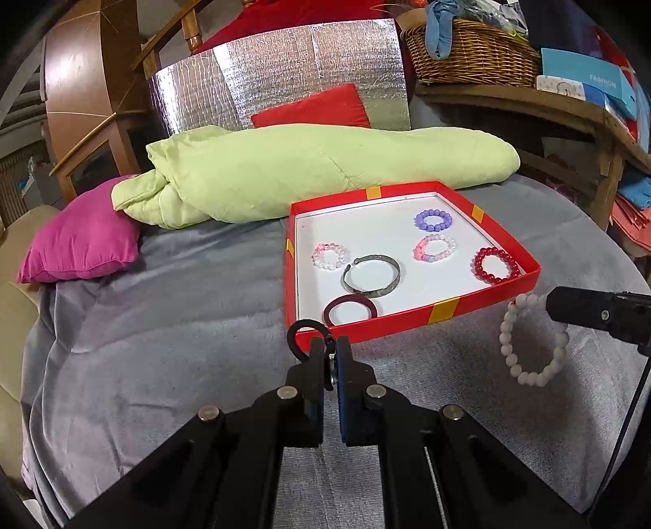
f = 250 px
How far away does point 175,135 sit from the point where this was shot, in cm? 42.0 cm.
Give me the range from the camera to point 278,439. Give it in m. Point 278,439 sits about 0.062 m away.
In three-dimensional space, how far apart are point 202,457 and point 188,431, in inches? Close to 0.5 in.
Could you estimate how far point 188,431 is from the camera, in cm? Maybe 5.7 cm.
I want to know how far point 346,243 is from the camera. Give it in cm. Close to 33.0 cm.
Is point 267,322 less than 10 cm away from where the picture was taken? No
